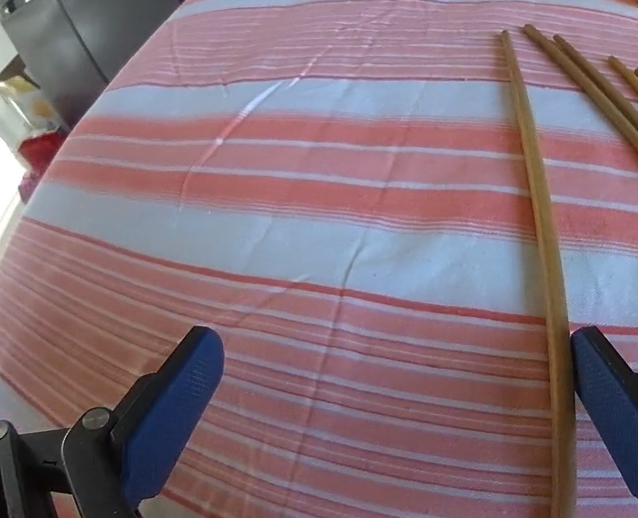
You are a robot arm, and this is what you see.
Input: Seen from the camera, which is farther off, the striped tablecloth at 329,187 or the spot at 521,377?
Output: The striped tablecloth at 329,187, it's more distant.
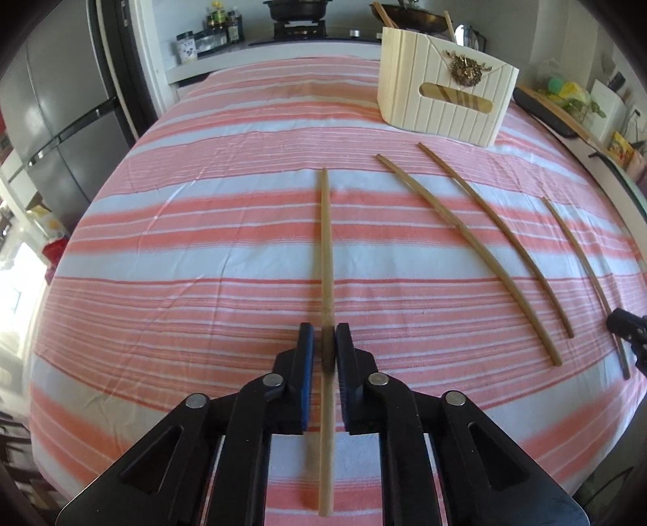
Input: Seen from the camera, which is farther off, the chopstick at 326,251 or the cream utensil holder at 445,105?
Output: The cream utensil holder, it's more distant.
